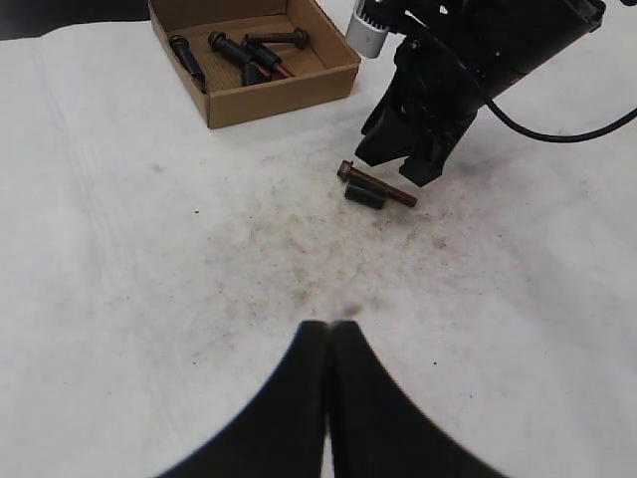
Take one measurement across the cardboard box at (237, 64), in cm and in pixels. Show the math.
Physical span ≈ 17.4 cm
Edge pixels: (172, 64), (359, 64)
Span in pixels = 359 − 172 = 187 px
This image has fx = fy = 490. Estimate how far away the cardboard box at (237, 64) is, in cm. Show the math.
Distance from the camera = focal length × physical span / span in pixels = 490 × 17.4 / 187 = 45.6 cm
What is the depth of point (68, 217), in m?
0.364
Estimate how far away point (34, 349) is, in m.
0.307
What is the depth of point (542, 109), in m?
0.551
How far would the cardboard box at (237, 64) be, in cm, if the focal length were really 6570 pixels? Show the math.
Distance from the camera = focal length × physical span / span in pixels = 6570 × 17.4 / 187 = 611.3 cm
